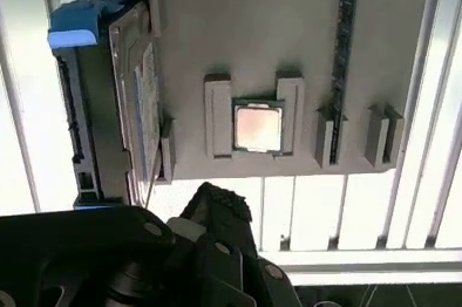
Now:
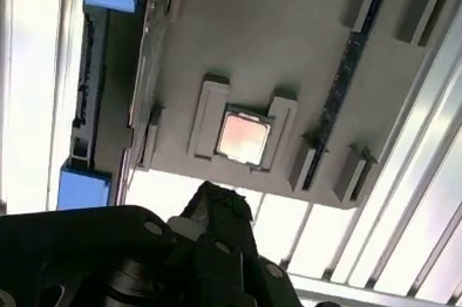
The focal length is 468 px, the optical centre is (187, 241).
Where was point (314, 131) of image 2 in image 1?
[329, 103]
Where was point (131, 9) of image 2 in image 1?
[94, 42]
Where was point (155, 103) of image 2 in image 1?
[163, 117]
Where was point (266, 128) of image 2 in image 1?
[278, 112]
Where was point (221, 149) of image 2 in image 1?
[239, 144]
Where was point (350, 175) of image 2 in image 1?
[376, 137]
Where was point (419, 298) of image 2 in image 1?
out of view
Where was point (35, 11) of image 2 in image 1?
[34, 60]
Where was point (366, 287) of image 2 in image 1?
[426, 247]
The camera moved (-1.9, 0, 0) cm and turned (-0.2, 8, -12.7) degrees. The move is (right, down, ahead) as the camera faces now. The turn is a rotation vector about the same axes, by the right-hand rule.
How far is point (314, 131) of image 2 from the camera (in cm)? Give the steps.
In image 1: (329, 103)
Lens distortion: small
Without the rotation = (329, 103) rotated by (0.2, -8, 12.7) degrees = (286, 133)
Disparity in x = 286 − 314 = -28 px
Pixels from centre = 286 − 187 = 99 px
Depth = (focal length × move right − pixels from centre × move ahead) / disparity = (468 × (-1.9) − 99 × 0) / (-28) = (-889.2 − 0) / (-28) = -889.2 / (-28) = 31.8 cm
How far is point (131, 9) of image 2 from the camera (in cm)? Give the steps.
In image 1: (94, 42)
Lens distortion: small
Without the rotation = (94, 42) rotated by (0.2, -8, 12.7) degrees = (73, 10)
Disparity in x = 73 − 131 = -58 px
Pixels from centre = 73 − 187 = -114 px
Depth = (focal length × move right − pixels from centre × move ahead) / disparity = (468 × (-1.9) − (-114) × 0) / (-58) = (-889.2 − 0) / (-58) = -889.2 / (-58) = 15.3 cm
